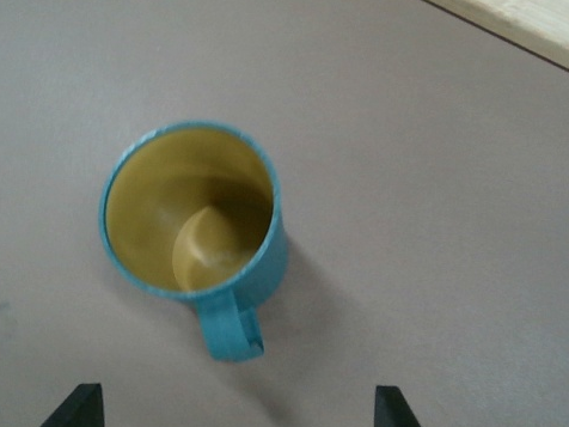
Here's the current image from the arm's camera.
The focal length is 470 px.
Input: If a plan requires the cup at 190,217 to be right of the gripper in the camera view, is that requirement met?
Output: no
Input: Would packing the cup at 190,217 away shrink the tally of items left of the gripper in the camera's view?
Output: yes
